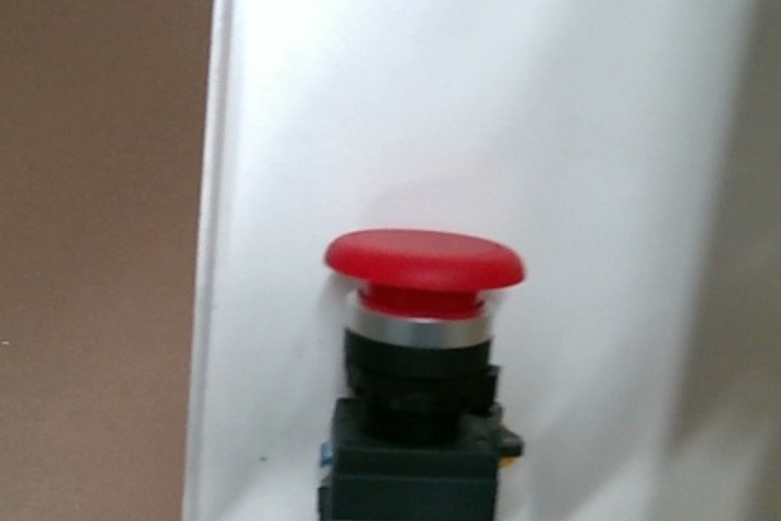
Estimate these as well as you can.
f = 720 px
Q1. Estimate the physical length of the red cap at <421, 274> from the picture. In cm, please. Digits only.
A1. 5.4

